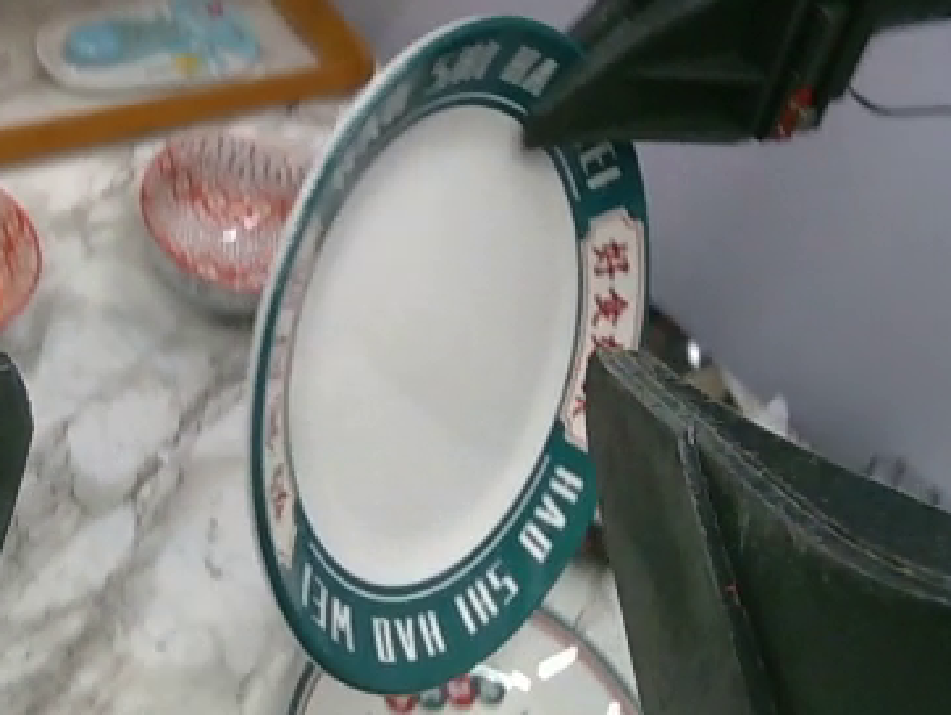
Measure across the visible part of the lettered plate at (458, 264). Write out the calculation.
Actual size ≈ 19.1 cm
Edge pixels: (354, 685), (529, 22)
Apparent size = √((529 - 354)² + (685 - 22)²) = 686 px
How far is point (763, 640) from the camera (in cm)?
8.7
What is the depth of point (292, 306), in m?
0.25
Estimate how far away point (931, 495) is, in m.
0.72
